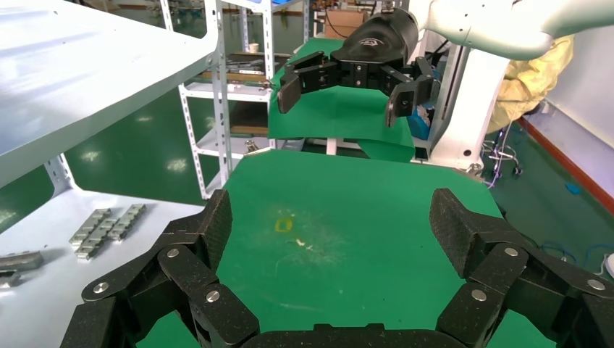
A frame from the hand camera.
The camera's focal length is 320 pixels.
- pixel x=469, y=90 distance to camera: 1629 mm
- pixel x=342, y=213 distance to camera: 615 mm
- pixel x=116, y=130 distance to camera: 2486 mm
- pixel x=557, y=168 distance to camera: 2448 mm
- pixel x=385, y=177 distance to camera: 726 mm
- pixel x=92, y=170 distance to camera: 2045 mm
